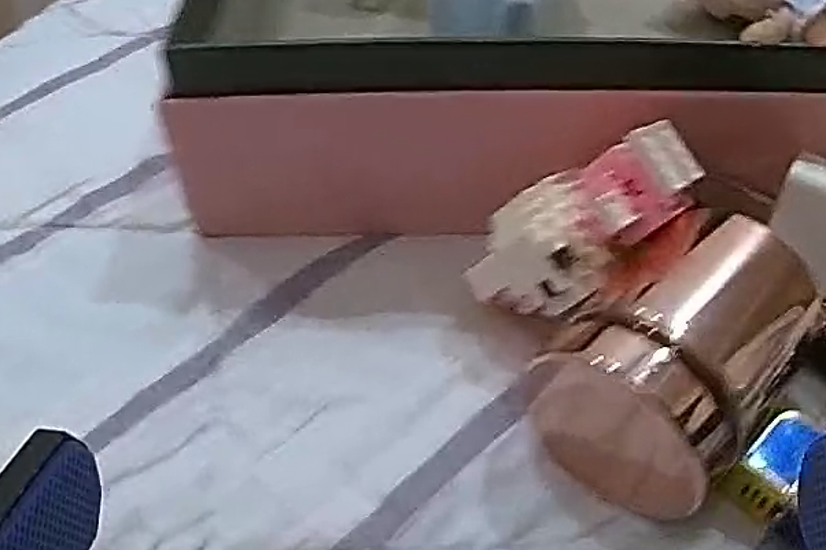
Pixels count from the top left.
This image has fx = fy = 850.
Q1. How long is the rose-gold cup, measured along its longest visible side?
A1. 6.6 centimetres

